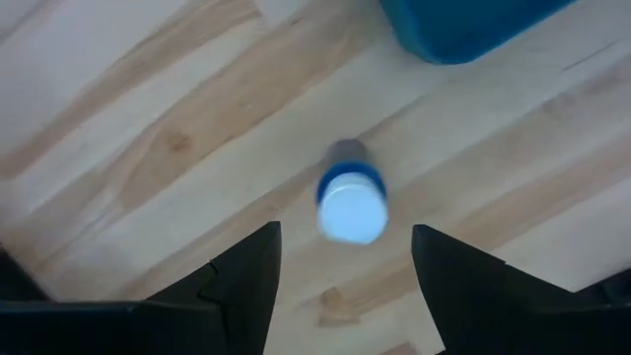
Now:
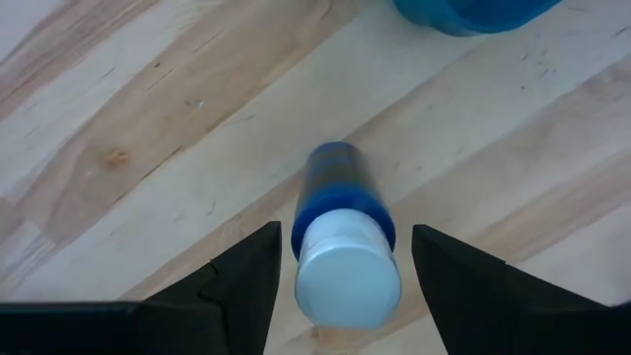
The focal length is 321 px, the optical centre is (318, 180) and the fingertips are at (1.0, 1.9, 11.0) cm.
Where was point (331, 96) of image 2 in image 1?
[348, 104]
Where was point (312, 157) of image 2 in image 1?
[329, 151]
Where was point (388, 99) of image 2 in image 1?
[391, 109]
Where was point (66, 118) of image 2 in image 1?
[148, 111]
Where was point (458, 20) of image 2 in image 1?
[431, 55]
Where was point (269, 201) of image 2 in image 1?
[293, 185]
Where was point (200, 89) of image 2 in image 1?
[250, 95]
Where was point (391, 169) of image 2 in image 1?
[393, 163]
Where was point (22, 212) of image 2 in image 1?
[105, 180]
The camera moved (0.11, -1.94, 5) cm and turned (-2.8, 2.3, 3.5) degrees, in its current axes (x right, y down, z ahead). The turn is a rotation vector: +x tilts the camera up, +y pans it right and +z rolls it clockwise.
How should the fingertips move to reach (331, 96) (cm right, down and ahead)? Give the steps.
In image 1: (348, 104)
Lens distortion: small
Without the rotation = (348, 104) rotated by (2.8, -2.3, -3.5) degrees = (330, 86)
Disparity in y = 86 - 96 = -10 px
Pixels from centre = 86 - 180 = -94 px
Depth = (focal length · move down - pixels from centre · move ahead) / disparity = (321 · (-1.94) - (-94) · 5) / (-10) = (-622.74 - (-470)) / (-10) = -152.74 / (-10) = 15.3 cm
Right of the camera = (x - centre x) · depth / focal length = (331 - 318) · 15.3 / 321 = 0.6 cm
Down from the camera = (y - centre y) · depth / focal length = (96 - 180) · 15.3 / 321 = -4.0 cm
From the fingertips = (right, down, depth) - fingertips = (0.6, -4.0, 15.3) - (1.0, 1.9, 11.0) = (-0.4, -5.9, 4.3) cm
Would closing now pinch that exact spot? no
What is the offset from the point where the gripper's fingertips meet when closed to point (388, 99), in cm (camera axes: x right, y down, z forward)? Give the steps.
In image 1: (391, 109)
Lens distortion: small
Without the rotation = (391, 109) rotated by (2.8, -2.3, -3.5) degrees = (373, 89)
Disparity in x = 373 - 388 = -15 px
Pixels from centre = 373 - 318 = 55 px
Depth = (focal length · move right - pixels from centre · move ahead) / disparity = (321 · 0.11 - 55 · 5) / (-15) = (35.31 - 275) / (-15) = -239.69 / (-15) = 16.0 cm
Right of the camera = (x - centre x) · depth / focal length = (388 - 318) · 16.0 / 321 = 3.5 cm
Down from the camera = (y - centre y) · depth / focal length = (99 - 180) · 16.0 / 321 = -4.0 cm
From the fingertips = (right, down, depth) - fingertips = (3.5, -4.0, 16.0) - (1.0, 1.9, 11.0) = (2.5, -5.9, 5.0) cm
Would closing now pinch that exact spot? no
